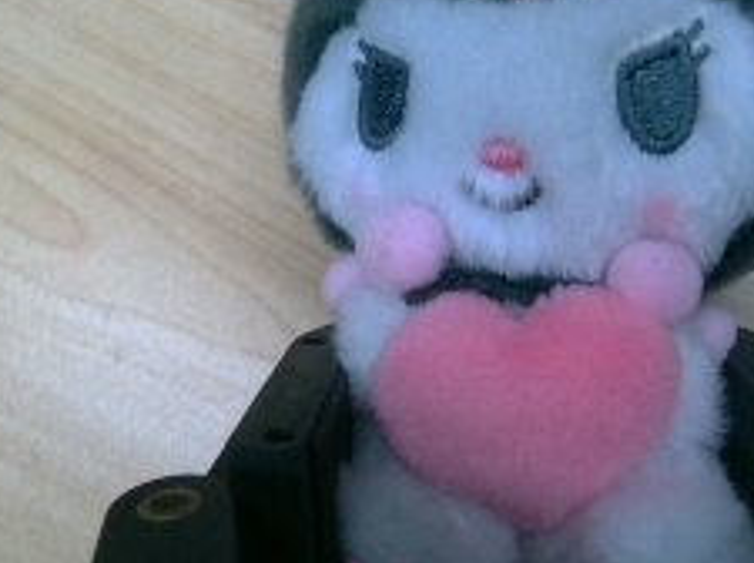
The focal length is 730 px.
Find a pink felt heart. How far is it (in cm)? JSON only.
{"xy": [524, 400], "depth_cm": 7.2}
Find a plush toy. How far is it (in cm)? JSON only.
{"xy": [578, 112], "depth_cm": 7.3}
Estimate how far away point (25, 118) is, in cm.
13.1
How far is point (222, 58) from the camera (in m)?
0.128
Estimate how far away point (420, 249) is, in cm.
7.7
